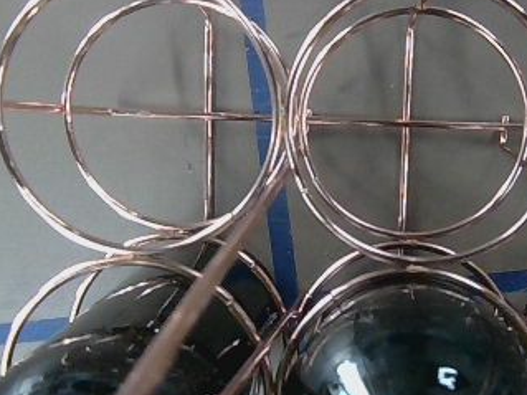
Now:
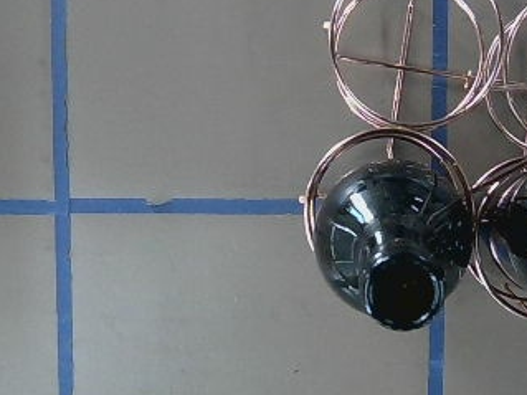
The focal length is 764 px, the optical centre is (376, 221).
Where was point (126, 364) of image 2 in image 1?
out of view
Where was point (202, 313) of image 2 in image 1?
out of view
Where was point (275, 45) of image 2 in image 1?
[24, 102]
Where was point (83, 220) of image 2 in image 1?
out of view
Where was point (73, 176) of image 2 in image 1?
out of view
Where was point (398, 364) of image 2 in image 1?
out of view
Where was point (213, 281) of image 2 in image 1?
out of view
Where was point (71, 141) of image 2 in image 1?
out of view
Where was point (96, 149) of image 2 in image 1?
out of view
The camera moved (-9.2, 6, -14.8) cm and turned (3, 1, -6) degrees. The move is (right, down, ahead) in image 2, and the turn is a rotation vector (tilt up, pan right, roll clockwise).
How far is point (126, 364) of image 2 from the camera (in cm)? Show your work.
Match in image 1: out of view, so can't triangulate
Depth ≈ 50.3 cm
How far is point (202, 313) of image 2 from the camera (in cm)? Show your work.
Match in image 1: out of view, so can't triangulate
Depth ≈ 50.0 cm
